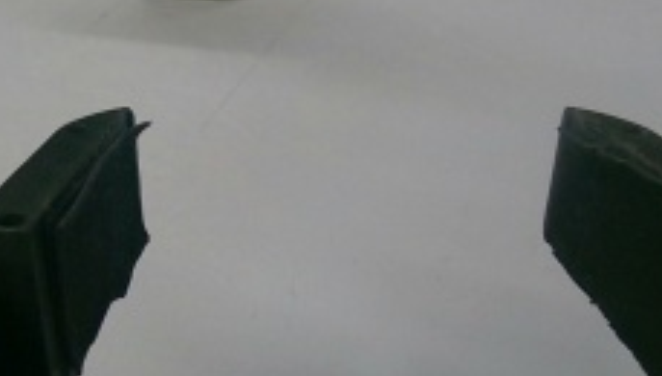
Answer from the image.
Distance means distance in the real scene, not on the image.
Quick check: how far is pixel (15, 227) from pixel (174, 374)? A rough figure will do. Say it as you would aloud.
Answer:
Twelve centimetres.
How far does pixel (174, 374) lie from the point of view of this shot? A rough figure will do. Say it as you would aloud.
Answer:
Eighteen centimetres.
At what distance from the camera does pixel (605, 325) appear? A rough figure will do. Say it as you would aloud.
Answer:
Seventeen centimetres.
